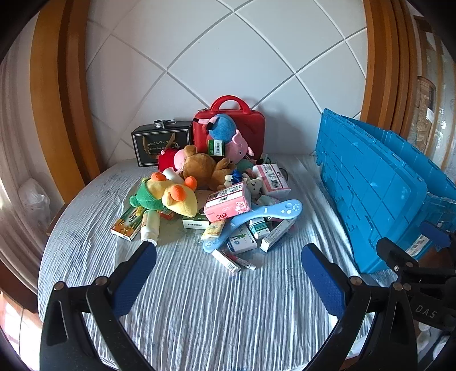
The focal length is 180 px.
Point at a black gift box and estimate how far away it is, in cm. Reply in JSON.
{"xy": [151, 138], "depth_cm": 68.3}
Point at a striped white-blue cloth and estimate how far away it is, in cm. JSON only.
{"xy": [195, 316], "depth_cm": 31.6}
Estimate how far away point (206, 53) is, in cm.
57.4
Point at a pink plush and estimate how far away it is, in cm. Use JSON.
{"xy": [238, 147], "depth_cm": 58.8}
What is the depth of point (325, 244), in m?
0.453
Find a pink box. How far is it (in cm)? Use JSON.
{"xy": [231, 201], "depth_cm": 44.0}
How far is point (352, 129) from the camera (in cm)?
38.7
